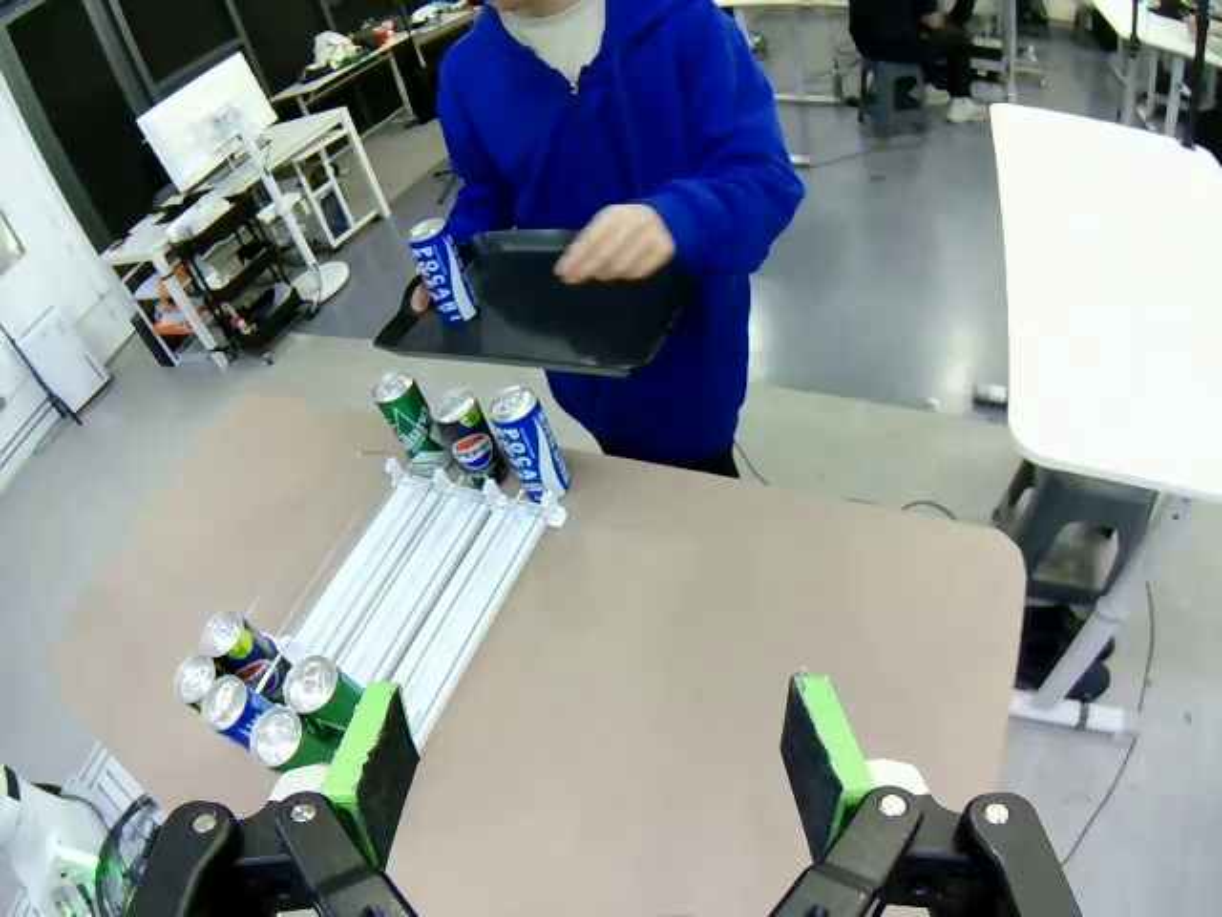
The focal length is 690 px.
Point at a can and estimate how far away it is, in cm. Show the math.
Pixel: (520, 421)
Opposite edges: (507, 454), (552, 434)
Span in the image = sqrt((552 - 507)^2 + (454 - 434)^2) = 49 px
Physical span: about 5.1 cm
Depth = focal length * physical span / span in the image = 690 * 5.1 / 49 = 71.8 cm
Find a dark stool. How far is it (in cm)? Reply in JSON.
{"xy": [898, 106], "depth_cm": 305.7}
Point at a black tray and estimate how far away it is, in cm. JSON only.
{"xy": [604, 329], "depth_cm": 74.2}
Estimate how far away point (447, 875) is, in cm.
50.9
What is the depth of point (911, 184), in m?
2.72
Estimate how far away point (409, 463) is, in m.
0.84
